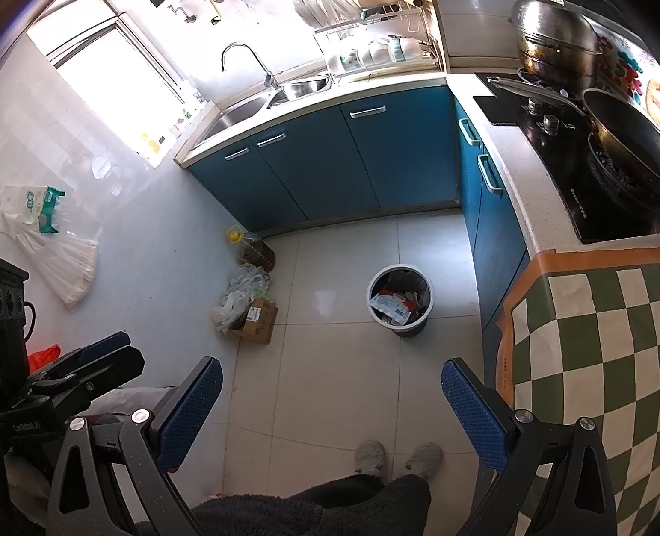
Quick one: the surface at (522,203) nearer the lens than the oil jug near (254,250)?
yes
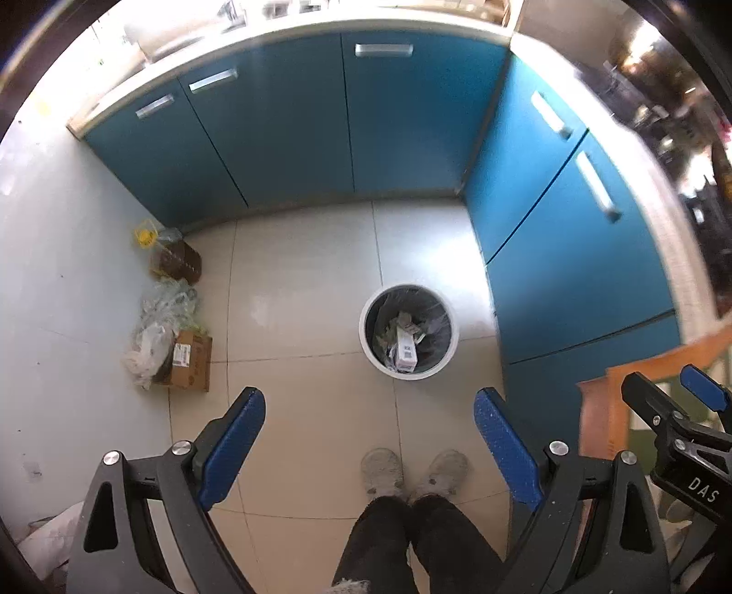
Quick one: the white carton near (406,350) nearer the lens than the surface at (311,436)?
yes
